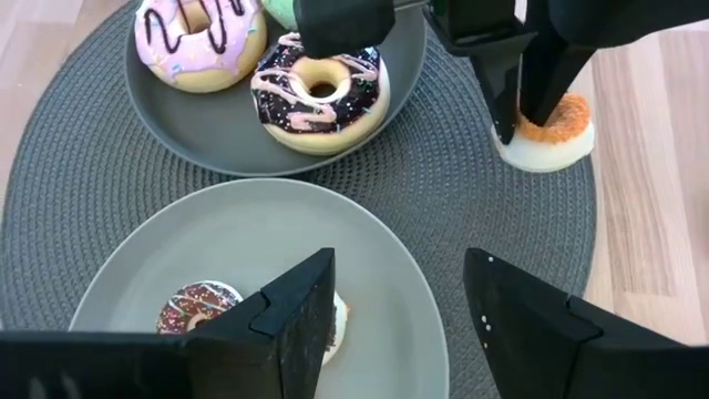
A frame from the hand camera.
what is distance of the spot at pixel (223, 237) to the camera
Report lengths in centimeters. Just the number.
20.9

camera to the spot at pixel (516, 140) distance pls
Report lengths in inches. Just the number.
7.3

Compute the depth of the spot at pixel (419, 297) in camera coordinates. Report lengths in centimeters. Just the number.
18.6

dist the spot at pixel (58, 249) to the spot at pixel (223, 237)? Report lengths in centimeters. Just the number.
10.2

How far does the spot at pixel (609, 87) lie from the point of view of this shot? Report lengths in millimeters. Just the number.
243

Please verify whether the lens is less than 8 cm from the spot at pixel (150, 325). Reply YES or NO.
NO

